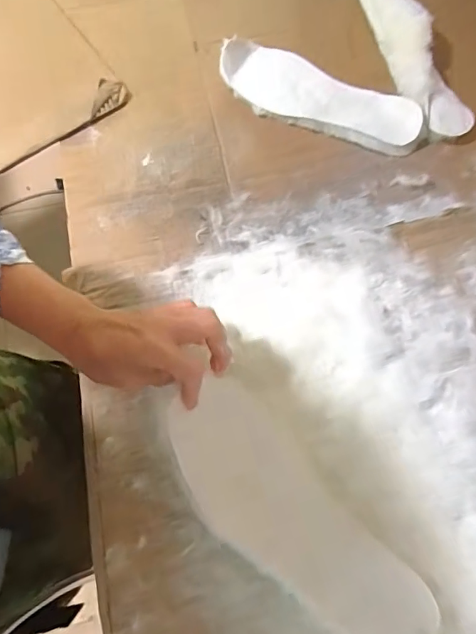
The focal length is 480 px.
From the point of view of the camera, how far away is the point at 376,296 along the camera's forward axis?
474mm

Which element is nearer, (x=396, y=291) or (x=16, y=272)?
(x=16, y=272)

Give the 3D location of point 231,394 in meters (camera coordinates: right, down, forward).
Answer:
(-0.006, 0.067, 0.433)

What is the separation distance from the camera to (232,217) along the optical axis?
523 mm

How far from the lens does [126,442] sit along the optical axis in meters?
0.43

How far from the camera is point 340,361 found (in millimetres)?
449

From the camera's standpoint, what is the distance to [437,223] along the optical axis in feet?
1.57

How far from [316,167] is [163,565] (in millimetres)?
427

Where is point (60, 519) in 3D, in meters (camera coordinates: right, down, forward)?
(-0.182, 0.206, 0.512)

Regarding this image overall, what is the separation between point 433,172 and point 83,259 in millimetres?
407

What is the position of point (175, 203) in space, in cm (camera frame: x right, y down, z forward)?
(-7.1, -13.0, 53.2)

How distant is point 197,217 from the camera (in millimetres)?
525

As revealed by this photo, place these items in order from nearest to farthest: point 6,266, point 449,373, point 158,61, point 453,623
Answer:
point 6,266, point 453,623, point 449,373, point 158,61

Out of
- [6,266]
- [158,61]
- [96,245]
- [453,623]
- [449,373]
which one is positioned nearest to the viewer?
[6,266]

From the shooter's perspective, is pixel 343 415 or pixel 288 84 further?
pixel 288 84

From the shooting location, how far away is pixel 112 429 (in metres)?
0.44

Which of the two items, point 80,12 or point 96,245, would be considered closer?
point 96,245

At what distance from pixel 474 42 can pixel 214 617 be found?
2.691ft

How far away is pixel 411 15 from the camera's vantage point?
56.0cm

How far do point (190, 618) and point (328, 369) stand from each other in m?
0.23

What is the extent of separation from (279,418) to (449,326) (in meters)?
0.17

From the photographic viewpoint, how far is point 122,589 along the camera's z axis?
39.7 cm

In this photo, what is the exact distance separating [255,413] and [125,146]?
0.34 metres
